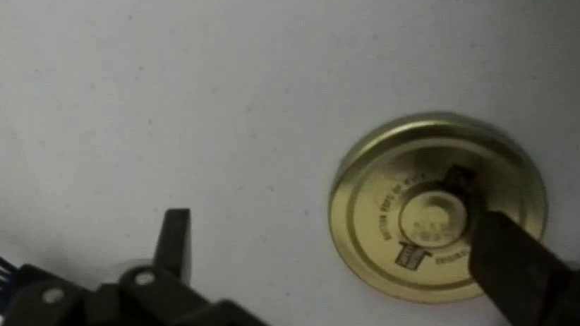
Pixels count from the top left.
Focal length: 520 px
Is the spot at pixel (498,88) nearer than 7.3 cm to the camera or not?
nope
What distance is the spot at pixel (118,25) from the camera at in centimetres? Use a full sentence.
Relative to the camera, the spot at pixel (118,25) sits at a depth of 16.8 cm.
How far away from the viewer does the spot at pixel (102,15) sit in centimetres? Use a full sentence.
From the viewpoint of this photo, the spot at pixel (102,15) is 16.7 cm away.
